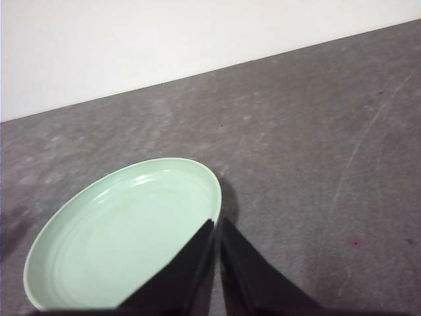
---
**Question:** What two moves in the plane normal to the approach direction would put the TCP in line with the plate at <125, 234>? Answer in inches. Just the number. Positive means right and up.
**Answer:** (-3.8, -4.6)

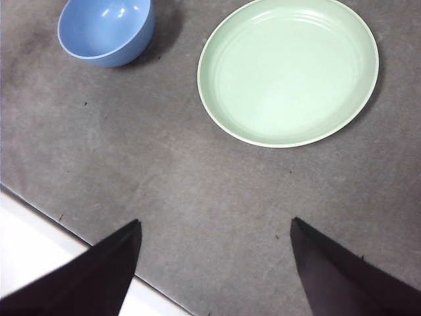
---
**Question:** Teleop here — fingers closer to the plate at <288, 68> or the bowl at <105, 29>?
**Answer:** plate

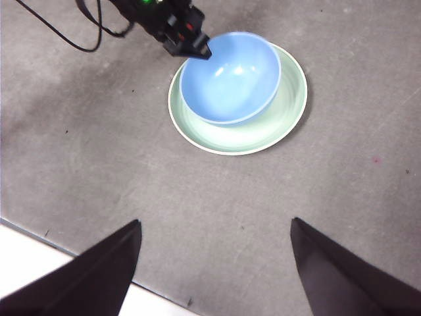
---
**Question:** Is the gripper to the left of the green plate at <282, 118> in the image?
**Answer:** yes

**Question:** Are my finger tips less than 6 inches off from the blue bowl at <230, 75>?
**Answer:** no

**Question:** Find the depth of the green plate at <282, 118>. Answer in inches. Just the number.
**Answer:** 16.7

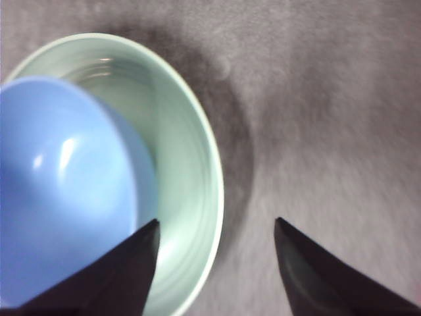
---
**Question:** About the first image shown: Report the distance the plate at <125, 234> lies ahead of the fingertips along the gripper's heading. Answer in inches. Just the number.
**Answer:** 6.3

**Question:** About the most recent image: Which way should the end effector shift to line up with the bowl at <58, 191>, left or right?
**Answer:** left

